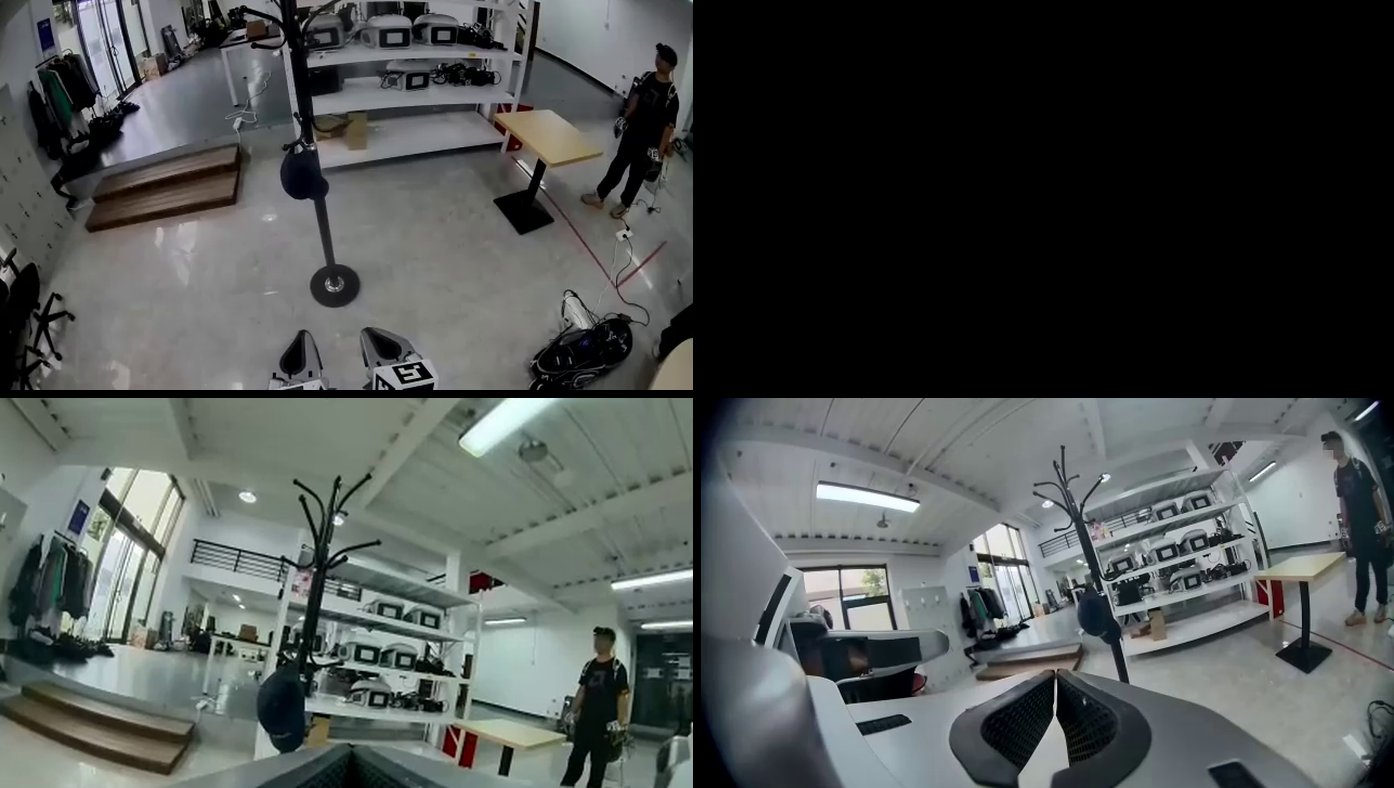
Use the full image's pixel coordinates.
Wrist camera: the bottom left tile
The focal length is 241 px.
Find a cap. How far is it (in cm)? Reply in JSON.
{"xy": [281, 701], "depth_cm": 62.2}
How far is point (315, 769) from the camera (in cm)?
8.2
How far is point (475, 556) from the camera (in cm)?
297.1
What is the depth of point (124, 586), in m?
4.041
